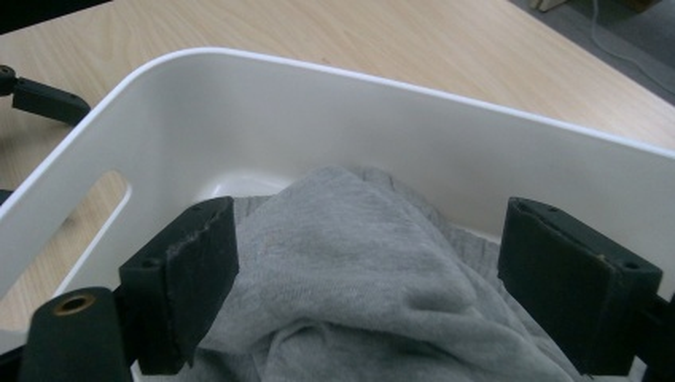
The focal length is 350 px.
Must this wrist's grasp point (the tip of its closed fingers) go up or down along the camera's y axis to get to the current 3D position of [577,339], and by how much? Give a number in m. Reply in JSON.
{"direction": "down", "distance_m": 0.024}

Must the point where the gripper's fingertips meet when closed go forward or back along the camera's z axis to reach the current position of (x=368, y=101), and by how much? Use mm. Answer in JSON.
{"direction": "forward", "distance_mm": 52}

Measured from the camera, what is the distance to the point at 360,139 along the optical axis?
18.6 cm

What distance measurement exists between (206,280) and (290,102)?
0.123 m

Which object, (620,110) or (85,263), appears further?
(620,110)

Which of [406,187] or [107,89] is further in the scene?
[107,89]

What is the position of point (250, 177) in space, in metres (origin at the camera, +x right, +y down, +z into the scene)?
(-0.060, -0.009, 0.239)

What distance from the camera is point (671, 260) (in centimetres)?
16.9

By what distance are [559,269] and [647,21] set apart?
1949 millimetres

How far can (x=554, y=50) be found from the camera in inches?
12.29

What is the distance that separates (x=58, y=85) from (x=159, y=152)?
0.180 metres

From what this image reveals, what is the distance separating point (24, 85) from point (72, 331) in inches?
10.05

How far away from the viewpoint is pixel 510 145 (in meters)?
0.159

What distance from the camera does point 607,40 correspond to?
1354mm

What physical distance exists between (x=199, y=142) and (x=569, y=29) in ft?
5.505

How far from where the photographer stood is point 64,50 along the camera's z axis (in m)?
0.301

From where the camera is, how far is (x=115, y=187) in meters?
0.234

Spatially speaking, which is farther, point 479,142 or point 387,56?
point 387,56

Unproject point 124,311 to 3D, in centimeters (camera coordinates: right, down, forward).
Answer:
(-3.8, 2.2, 6.2)

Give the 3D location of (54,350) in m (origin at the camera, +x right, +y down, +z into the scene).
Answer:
(-0.040, 0.023, 0.048)

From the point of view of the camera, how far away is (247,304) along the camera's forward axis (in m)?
0.110

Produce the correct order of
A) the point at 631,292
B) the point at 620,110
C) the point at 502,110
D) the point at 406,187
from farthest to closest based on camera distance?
the point at 620,110
the point at 406,187
the point at 502,110
the point at 631,292

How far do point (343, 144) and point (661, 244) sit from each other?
16.5 centimetres

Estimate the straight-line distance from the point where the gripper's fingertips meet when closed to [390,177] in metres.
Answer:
0.090

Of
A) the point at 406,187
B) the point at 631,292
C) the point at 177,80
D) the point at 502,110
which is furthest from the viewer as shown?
the point at 406,187

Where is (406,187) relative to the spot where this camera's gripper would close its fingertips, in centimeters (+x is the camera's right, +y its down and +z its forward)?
(3.2, -0.9, 8.9)

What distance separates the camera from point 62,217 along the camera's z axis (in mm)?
137
